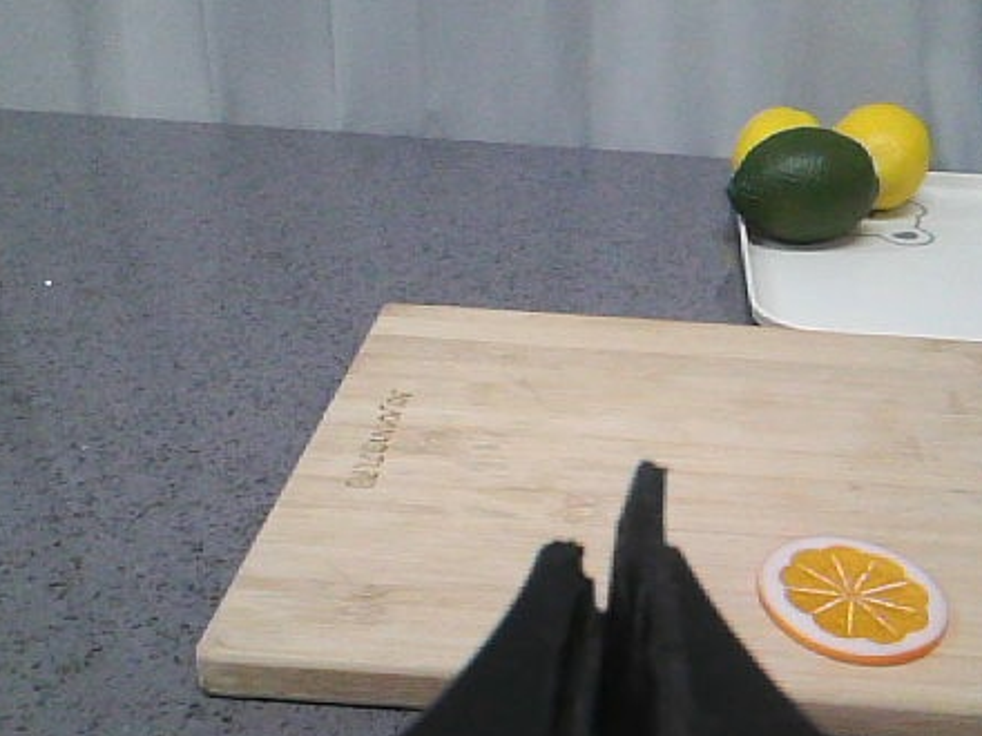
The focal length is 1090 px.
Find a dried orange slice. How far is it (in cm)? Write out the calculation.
Position in the image: (846, 596)
Edges: (762, 571), (944, 631)
Span in pixels = √((944 − 762)² + (631 − 571)²) = 192 px
Actual span ≈ 5.8 cm
Depth = focal length × actual span ÷ span in pixels = 1090 × 5.8 ÷ 192 = 32.9 cm
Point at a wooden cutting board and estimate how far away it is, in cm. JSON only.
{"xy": [483, 436], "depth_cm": 42.4}
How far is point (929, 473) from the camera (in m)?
0.418
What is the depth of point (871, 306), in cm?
58.5
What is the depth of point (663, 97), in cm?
79.8
